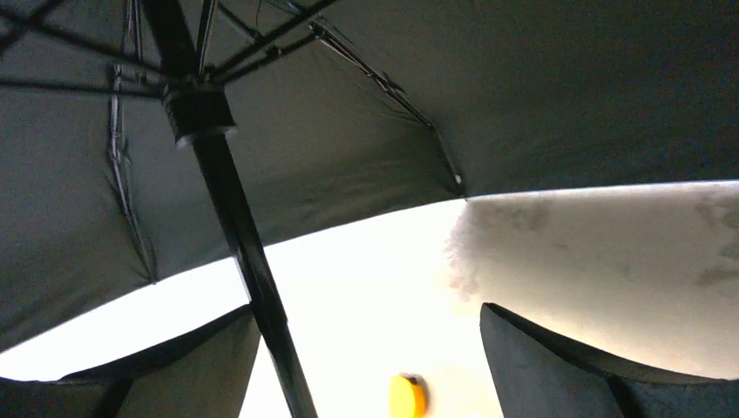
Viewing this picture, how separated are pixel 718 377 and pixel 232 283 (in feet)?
2.117

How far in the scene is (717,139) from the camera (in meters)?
0.322

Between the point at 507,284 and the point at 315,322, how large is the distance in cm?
39.3

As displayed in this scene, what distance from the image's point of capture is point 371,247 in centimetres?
68.7

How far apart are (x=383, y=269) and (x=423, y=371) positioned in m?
0.183

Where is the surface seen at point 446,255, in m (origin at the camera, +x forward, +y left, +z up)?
(0.539, -0.100, -0.059)

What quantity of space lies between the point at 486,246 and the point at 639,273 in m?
0.175

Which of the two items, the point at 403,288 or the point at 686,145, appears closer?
the point at 686,145

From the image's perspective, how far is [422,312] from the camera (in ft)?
1.786

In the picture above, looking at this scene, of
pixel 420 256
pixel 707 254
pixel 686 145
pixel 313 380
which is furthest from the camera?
pixel 313 380

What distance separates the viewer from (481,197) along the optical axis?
52.1 centimetres

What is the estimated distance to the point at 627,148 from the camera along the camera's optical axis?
37.3 centimetres

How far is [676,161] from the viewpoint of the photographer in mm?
345

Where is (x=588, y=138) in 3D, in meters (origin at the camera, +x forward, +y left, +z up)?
(0.388, -0.220, 0.078)

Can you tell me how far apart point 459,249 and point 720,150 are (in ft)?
0.951

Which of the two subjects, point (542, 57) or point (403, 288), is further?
point (403, 288)

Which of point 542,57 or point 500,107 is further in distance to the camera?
point 500,107

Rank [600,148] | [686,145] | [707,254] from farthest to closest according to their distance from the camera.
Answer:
1. [600,148]
2. [686,145]
3. [707,254]

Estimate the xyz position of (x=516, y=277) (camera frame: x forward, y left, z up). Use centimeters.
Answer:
(44.3, -16.5, -7.4)

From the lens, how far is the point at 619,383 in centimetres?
6.7

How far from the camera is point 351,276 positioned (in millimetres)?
711

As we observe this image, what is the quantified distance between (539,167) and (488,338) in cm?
35.4

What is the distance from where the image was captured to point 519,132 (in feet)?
1.368
